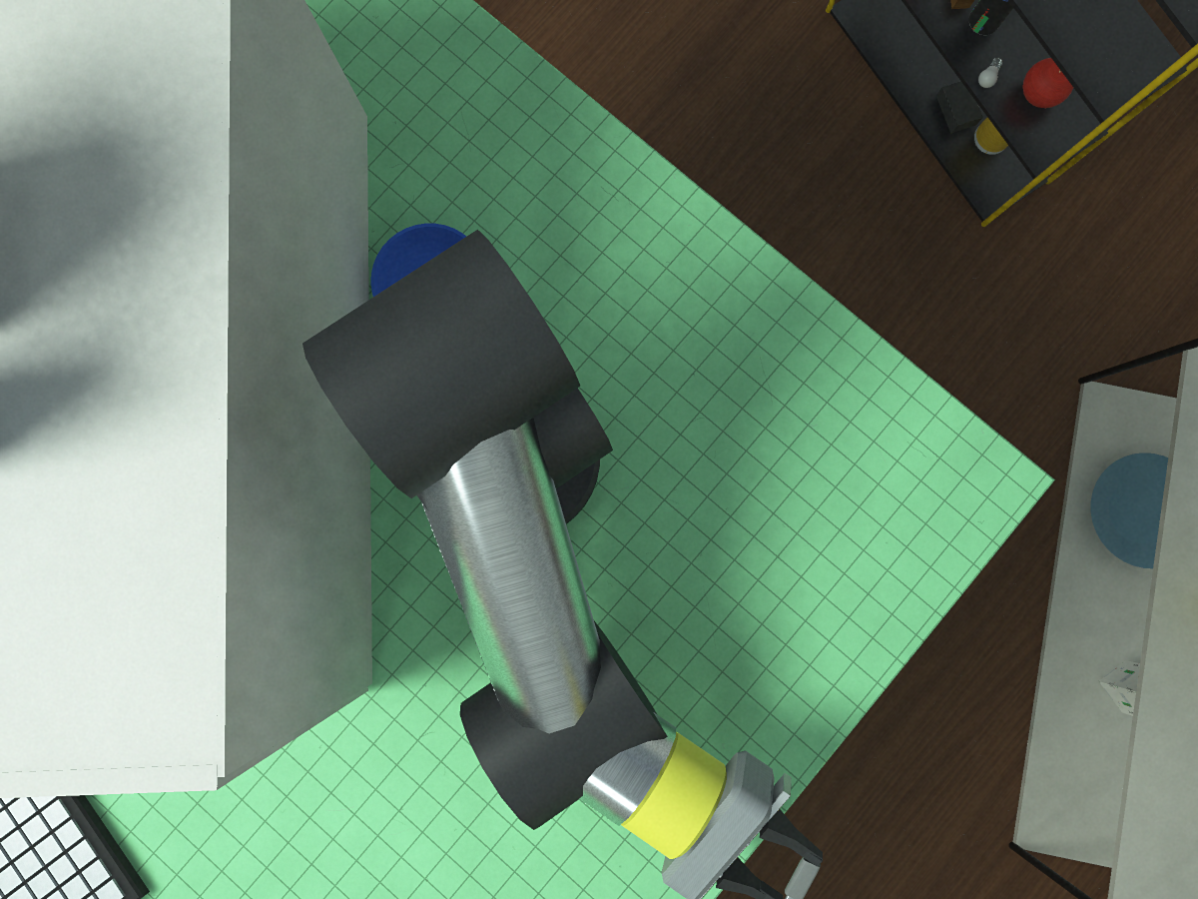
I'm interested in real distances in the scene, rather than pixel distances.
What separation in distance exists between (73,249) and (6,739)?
251 millimetres

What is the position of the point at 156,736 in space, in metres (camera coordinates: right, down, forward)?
(-0.220, 0.142, 0.443)

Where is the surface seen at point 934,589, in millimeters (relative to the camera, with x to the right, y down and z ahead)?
(279, 116, 741)

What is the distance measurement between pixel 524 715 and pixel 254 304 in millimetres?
308

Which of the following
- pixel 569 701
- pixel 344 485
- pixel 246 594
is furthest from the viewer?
pixel 344 485

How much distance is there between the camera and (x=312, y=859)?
28.28 inches

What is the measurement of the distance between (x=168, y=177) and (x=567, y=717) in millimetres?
399

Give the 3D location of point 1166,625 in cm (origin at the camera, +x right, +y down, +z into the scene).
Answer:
(84.8, 26.3, 133.5)

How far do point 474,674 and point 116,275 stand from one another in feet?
1.35

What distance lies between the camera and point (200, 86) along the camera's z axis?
0.48 metres

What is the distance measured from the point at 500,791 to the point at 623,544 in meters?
0.23

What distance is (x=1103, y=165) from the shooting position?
1727 mm

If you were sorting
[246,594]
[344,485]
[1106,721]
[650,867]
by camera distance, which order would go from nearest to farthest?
[246,594], [344,485], [650,867], [1106,721]

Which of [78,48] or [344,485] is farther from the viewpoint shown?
[344,485]

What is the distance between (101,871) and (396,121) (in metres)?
0.66

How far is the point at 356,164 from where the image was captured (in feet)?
2.43

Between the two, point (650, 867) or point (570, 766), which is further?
point (650, 867)

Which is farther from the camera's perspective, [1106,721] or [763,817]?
[1106,721]

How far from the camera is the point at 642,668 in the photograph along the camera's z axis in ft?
2.41

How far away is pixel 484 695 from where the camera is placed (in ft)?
2.06

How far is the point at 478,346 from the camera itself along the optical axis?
1.470 ft

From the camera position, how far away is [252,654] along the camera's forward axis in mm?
482

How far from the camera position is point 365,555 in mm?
726
